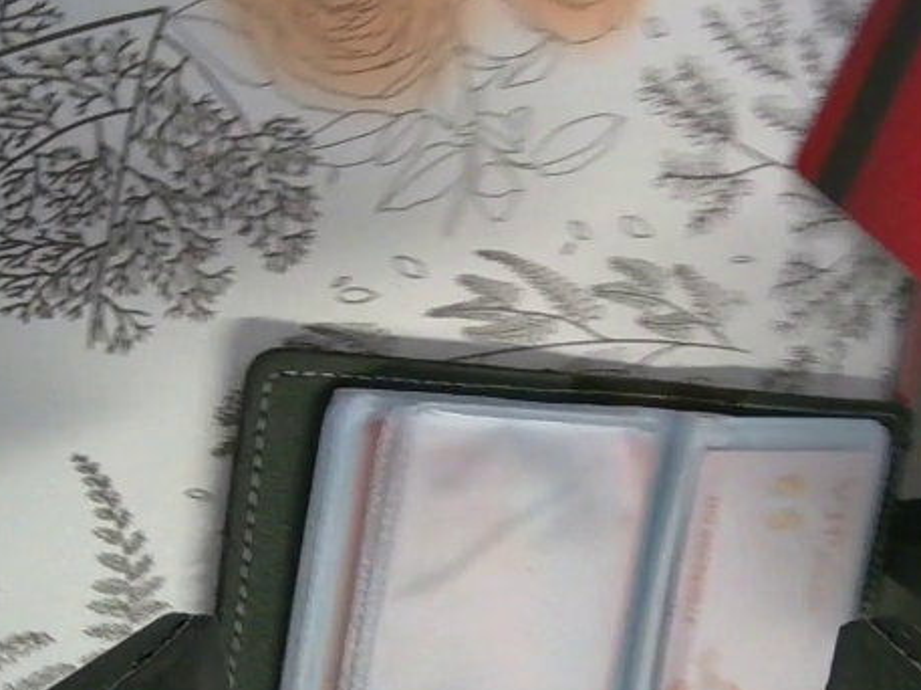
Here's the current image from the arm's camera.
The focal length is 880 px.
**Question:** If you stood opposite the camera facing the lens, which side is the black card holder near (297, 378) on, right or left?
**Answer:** right

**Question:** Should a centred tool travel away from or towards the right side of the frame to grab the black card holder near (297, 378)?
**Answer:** away from

